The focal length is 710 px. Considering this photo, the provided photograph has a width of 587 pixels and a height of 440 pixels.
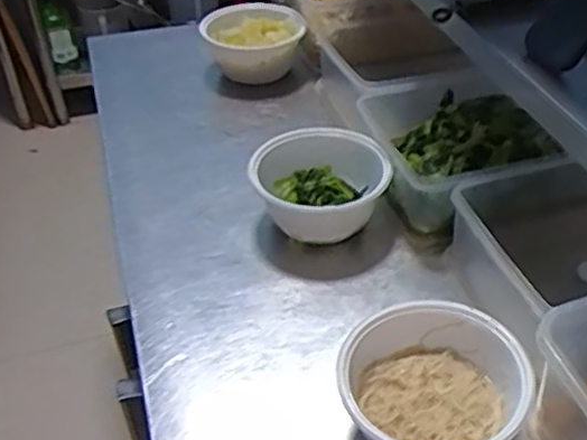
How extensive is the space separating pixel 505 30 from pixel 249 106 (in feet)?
1.641

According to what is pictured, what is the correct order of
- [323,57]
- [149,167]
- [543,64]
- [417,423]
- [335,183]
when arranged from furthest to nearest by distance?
[323,57] → [149,167] → [335,183] → [543,64] → [417,423]

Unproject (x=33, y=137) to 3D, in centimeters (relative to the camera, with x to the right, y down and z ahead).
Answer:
(-76.2, -24.4, 220.4)

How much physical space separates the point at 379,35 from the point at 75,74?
4.317 ft

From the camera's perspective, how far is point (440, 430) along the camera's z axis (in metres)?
0.635

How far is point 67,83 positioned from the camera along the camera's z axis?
226.1 centimetres

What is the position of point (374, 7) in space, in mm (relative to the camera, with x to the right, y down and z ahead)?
(136, -355, 1178)

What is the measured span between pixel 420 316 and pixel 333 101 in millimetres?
570

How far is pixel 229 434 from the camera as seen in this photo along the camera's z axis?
2.319ft

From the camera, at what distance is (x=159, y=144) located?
3.554 ft

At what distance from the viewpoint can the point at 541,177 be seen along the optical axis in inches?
35.01

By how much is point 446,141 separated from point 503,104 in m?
0.148

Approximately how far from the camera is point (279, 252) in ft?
3.005

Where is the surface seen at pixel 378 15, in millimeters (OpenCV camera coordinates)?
(142, -343, 1184)

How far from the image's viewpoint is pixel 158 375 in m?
0.752

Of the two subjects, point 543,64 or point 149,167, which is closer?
point 543,64

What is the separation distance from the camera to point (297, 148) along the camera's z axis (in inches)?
36.79

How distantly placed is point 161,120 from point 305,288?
1.356 ft

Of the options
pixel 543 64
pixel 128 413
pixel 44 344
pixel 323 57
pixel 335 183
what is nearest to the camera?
pixel 543 64

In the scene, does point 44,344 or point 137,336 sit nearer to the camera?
point 137,336

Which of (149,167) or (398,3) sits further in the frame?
(398,3)

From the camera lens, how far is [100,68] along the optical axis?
3.869ft

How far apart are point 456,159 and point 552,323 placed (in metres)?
0.321
